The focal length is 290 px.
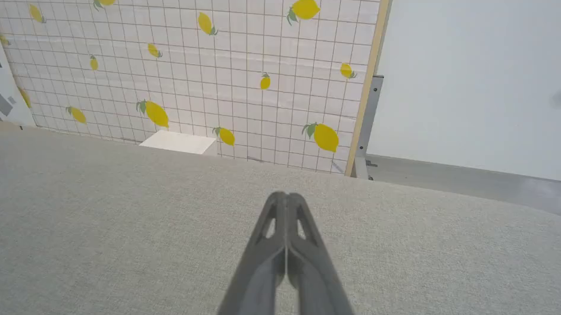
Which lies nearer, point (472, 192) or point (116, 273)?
point (116, 273)

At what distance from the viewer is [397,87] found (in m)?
0.996

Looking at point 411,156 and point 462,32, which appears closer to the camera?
point 462,32

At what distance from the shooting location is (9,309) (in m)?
0.227

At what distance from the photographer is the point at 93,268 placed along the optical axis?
0.267m

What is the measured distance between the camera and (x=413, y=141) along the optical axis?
1.070 meters

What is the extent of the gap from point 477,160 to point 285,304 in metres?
1.081

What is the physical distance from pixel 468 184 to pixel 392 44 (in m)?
0.600

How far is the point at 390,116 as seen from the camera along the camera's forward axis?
104.4 cm

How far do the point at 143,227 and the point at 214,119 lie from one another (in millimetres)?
702

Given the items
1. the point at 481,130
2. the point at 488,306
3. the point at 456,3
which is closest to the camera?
the point at 488,306

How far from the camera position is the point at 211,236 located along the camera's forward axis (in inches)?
12.28

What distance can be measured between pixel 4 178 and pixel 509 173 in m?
1.377

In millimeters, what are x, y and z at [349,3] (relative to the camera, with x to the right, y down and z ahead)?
(176, -387, 755)

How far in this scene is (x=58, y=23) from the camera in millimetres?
929

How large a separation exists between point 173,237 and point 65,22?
3.216ft

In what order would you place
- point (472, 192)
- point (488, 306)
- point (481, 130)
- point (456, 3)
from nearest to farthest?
point (488, 306)
point (456, 3)
point (481, 130)
point (472, 192)

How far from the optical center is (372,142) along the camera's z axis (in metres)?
1.103

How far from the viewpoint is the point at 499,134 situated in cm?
99.7

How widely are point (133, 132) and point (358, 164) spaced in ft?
2.674

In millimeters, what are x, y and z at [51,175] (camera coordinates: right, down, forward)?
(-316, 24, 396)

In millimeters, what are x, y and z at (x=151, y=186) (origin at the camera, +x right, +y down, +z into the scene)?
(-170, 39, 387)

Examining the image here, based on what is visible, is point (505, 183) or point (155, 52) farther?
point (505, 183)
